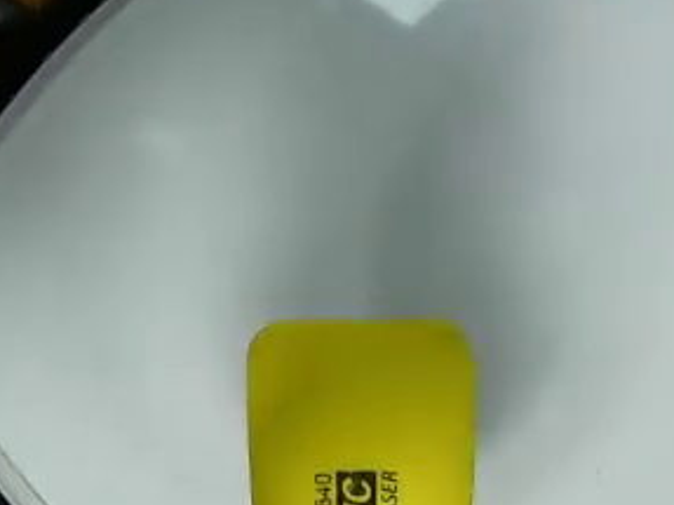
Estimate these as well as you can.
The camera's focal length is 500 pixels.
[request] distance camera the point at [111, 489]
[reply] Approximately 163 millimeters.
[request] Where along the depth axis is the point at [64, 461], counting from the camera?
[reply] Approximately 167 millimeters.
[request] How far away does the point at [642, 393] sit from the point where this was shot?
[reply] Approximately 154 millimeters.
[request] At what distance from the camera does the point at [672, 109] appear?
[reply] Approximately 177 millimeters.
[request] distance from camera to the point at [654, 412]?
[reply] Approximately 152 millimeters.
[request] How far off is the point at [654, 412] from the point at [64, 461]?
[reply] Approximately 234 millimeters.
